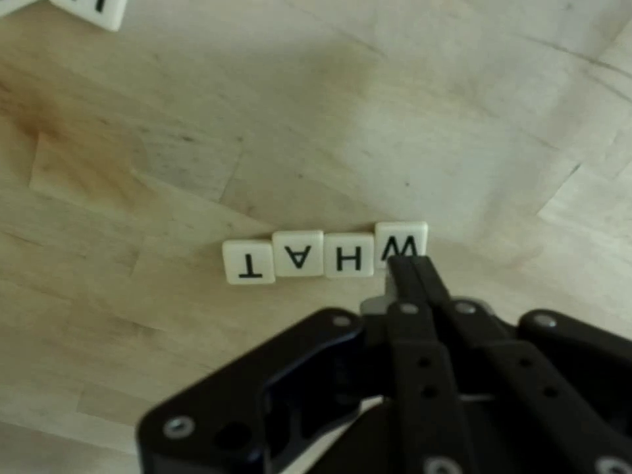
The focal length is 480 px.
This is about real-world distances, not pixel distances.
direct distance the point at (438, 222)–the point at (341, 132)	0.05 m
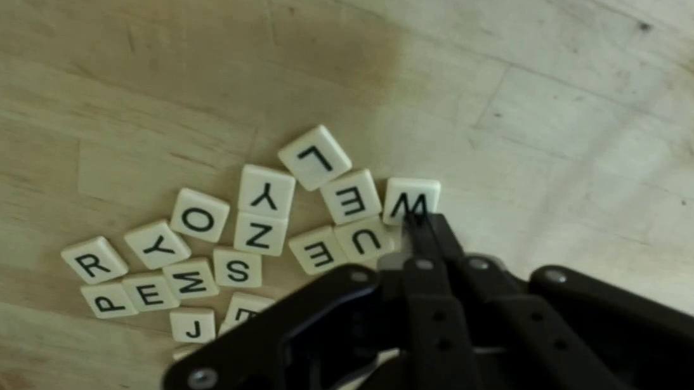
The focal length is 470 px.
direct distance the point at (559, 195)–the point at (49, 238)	0.20 m
